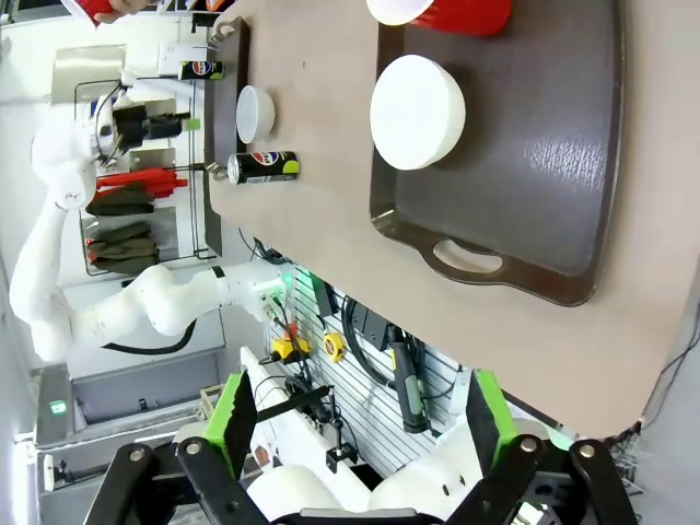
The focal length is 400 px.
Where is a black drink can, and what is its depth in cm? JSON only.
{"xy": [270, 166], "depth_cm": 62.9}
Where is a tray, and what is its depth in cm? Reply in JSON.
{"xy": [521, 194], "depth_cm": 33.4}
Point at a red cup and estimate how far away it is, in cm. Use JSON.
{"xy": [470, 16], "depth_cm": 27.3}
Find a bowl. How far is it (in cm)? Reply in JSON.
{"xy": [256, 106], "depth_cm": 66.3}
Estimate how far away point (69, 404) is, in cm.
374.8
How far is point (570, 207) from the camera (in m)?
0.297
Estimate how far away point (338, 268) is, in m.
0.616
